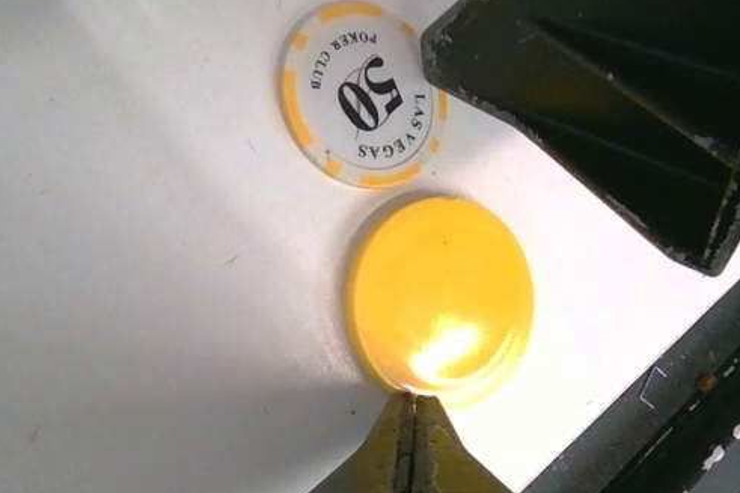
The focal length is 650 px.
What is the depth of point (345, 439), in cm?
14.7
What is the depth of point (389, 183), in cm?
14.9
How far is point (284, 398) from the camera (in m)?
0.14
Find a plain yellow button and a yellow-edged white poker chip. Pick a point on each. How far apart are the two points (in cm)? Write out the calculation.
Plain yellow button: at (437, 281), depth ≈ 15.1 cm
Yellow-edged white poker chip: at (366, 112), depth ≈ 14.6 cm
Difference across the image ≈ 4.1 cm
Depth difference = 15.1 - 14.6 = 0.5 cm
Straight-line distance = √(difference across the image² + depth difference²) = √(4.1² + 0.5²) = 4.1 cm
